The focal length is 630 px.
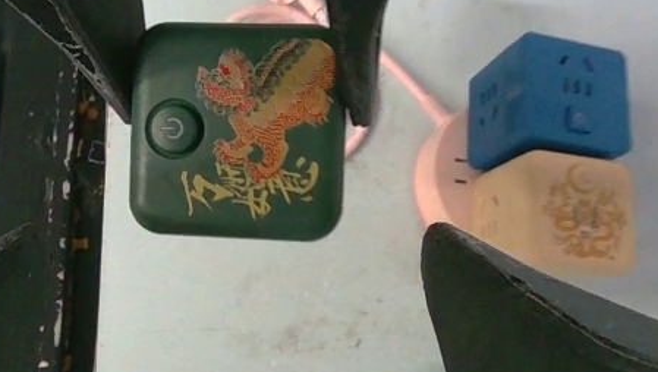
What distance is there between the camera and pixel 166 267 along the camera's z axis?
34.6cm

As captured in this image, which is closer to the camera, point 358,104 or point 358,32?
point 358,32

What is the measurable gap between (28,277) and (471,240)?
0.304 ft

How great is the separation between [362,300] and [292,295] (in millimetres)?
41

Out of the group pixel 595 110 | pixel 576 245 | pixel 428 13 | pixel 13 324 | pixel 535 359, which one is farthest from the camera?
pixel 428 13

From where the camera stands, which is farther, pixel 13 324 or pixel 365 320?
pixel 365 320

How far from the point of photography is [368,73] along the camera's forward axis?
14.9cm

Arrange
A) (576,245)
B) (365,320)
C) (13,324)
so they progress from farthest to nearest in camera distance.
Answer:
1. (365,320)
2. (576,245)
3. (13,324)

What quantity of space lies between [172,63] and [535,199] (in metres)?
0.21

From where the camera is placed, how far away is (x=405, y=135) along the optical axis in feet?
1.33

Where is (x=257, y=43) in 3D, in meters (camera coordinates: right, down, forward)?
(-0.018, -0.036, 0.159)

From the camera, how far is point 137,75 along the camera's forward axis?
0.16m

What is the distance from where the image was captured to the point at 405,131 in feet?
1.34

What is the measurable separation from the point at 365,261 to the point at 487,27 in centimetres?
18.6

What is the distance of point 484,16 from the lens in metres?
0.44

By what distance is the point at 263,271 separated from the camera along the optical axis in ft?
1.18

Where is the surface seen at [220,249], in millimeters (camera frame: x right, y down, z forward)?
(-62, 36, 357)

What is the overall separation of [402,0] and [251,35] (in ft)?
0.96

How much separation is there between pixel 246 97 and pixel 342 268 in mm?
228

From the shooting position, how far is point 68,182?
1.115ft

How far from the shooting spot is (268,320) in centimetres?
35.5

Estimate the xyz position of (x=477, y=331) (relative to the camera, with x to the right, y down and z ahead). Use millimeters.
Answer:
(26, 26, 119)

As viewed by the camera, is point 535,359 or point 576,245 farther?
point 576,245
